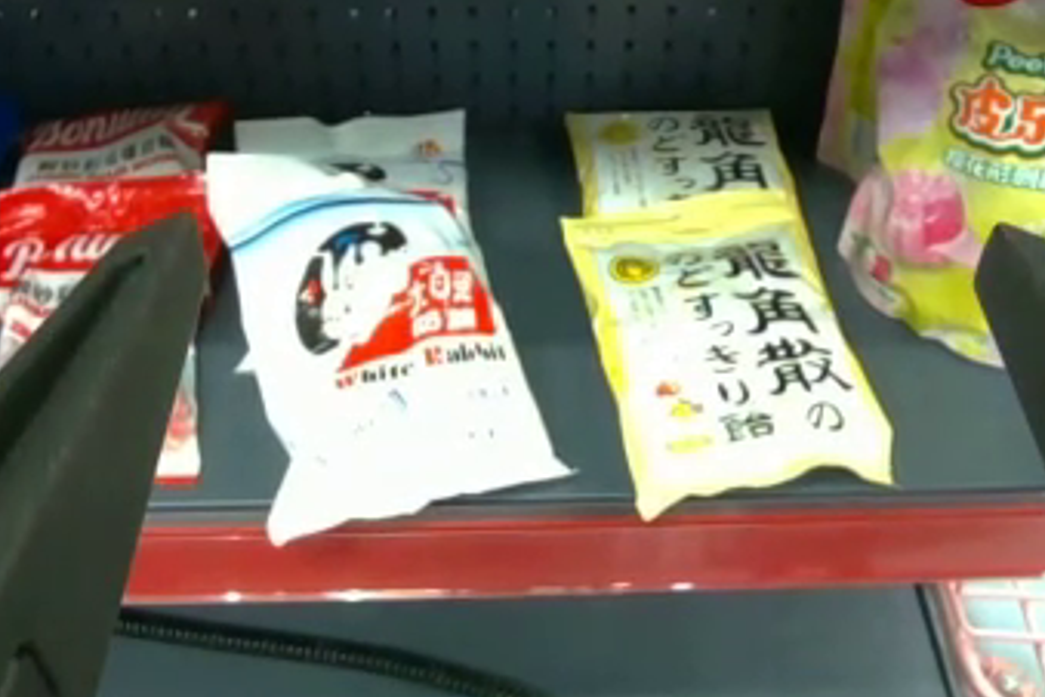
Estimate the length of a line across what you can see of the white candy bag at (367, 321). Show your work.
True size ≈ 11.2 cm
Endpoints: (252, 348), (489, 293)
Size in pixels = √((489 − 252)² + (348 − 293)²) = 243 px
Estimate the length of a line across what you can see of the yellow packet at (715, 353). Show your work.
True size ≈ 11.6 cm
Endpoints: (613, 381), (836, 321)
Size in pixels = √((836 − 613)² + (381 − 321)²) = 231 px
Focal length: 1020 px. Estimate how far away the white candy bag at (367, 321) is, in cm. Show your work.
Distance from the camera = focal length × true size / size in pixels = 1020 × 11.2 / 243 = 47.0 cm
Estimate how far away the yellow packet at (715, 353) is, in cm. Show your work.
Distance from the camera = focal length × true size / size in pixels = 1020 × 11.6 / 231 = 51.2 cm
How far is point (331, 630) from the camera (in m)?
0.761
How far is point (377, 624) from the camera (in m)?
0.763
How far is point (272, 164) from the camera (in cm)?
49.6
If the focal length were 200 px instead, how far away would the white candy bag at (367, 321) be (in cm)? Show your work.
Distance from the camera = focal length × true size / size in pixels = 200 × 11.2 / 243 = 9.2 cm
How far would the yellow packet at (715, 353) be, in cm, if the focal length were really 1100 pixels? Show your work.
Distance from the camera = focal length × true size / size in pixels = 1100 × 11.6 / 231 = 55.2 cm
